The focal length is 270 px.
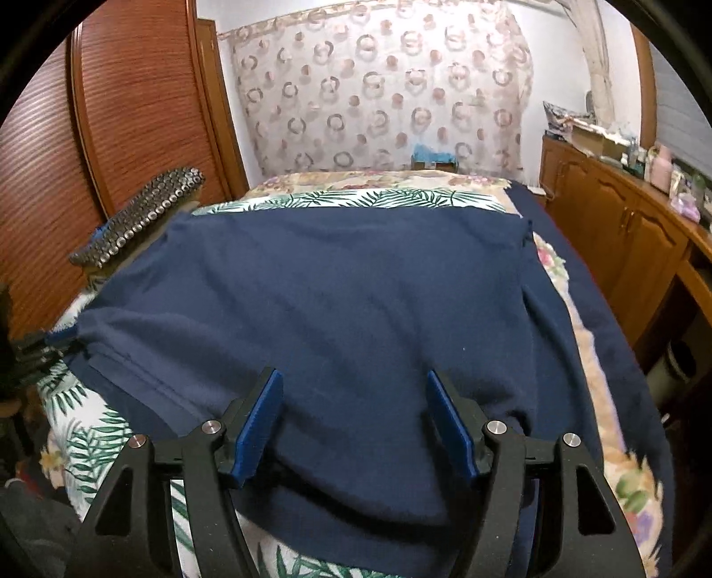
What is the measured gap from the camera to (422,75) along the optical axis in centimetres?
138.0

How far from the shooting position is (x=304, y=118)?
1.746m

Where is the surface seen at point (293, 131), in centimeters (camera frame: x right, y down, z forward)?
(-48.8, -133.9, 182.5)

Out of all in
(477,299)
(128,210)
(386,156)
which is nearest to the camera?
(477,299)

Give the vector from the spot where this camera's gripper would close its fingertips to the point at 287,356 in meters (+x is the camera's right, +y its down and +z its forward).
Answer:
(-0.039, -0.006, 0.020)

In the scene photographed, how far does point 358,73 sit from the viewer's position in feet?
4.751

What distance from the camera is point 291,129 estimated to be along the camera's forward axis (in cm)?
181.5

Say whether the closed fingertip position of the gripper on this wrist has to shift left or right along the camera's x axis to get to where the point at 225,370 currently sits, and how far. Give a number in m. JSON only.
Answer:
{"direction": "left", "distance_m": 0.076}

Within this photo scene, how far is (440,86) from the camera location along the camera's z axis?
4.604 feet

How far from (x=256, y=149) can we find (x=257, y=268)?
90.51 inches

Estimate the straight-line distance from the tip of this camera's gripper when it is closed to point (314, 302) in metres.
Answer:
0.065

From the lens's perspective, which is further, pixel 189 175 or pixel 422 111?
pixel 422 111

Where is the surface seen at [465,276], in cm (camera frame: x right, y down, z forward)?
(7.5, -1.8, 18.0)

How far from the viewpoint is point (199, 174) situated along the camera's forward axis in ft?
1.508

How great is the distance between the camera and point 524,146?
4.951 ft

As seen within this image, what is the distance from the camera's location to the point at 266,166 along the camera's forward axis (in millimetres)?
2060

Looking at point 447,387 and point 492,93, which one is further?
point 492,93

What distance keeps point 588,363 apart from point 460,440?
528 millimetres

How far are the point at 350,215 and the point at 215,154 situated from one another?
131.0 centimetres

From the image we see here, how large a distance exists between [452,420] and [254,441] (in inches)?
2.62

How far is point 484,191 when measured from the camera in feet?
3.444

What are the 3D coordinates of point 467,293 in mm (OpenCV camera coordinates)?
(72, -6, 169)

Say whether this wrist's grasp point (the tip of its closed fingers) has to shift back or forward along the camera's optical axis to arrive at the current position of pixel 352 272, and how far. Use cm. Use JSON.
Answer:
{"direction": "forward", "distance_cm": 6.4}

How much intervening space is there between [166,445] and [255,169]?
247.4 cm

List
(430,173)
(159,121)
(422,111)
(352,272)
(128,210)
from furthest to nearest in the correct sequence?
(422,111)
(430,173)
(159,121)
(128,210)
(352,272)

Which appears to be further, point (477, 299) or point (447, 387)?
point (477, 299)

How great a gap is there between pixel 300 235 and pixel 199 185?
1.312ft
